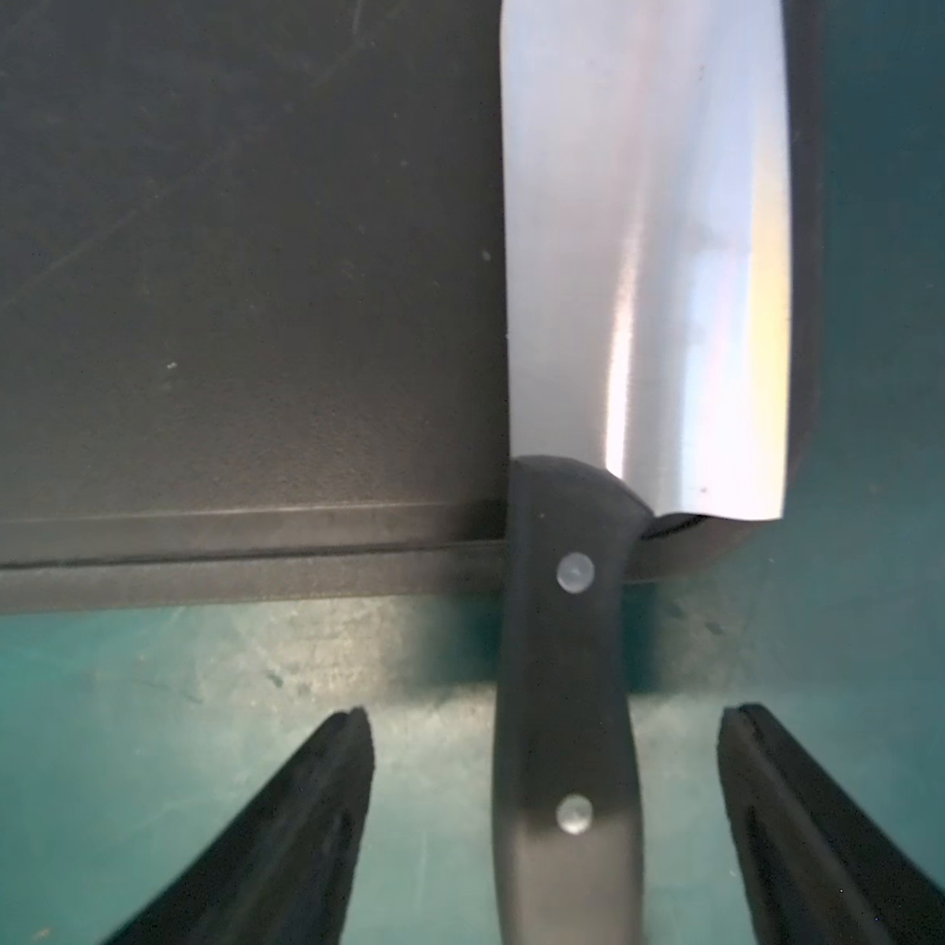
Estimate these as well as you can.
1. is it lined up with the broad silver-grey cleaver knife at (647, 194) within 50 millimeters or not
(yes/no)
no
2. Along the approach axis, how far is the broad silver-grey cleaver knife ahead of the jaws, in mm? No need to be exact.
68 millimeters
